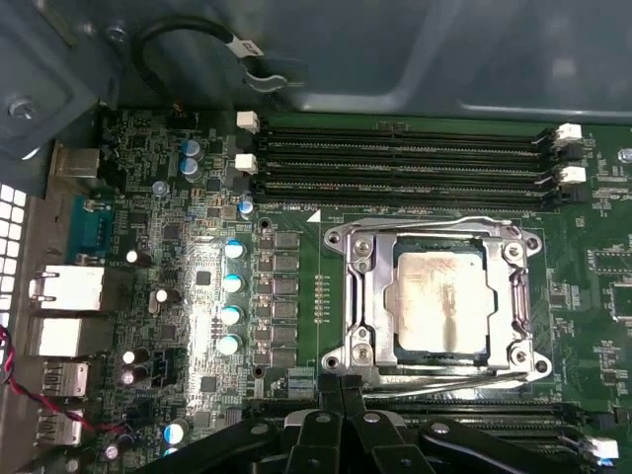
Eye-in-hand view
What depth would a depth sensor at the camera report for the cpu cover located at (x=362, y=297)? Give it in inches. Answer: about 6.8 inches
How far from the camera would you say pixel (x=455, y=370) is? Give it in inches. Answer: about 6.7 inches
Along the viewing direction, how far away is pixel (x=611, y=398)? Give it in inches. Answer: about 6.9 inches
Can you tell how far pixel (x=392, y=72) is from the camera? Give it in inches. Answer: about 6.6 inches
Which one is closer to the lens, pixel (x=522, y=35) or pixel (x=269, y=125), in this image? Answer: pixel (x=522, y=35)
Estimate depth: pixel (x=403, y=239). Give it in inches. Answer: about 7.1 inches
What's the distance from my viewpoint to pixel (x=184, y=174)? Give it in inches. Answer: about 7.0 inches
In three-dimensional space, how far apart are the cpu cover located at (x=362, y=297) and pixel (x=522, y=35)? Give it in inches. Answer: about 4.6 inches
